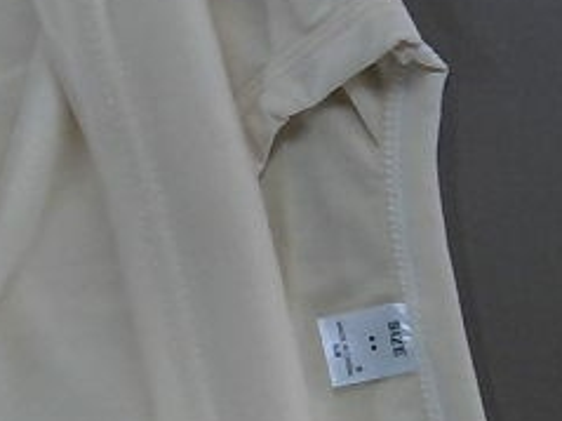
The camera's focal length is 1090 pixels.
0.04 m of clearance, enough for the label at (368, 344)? Yes.
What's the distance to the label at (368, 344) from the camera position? Approx. 31.3 cm.
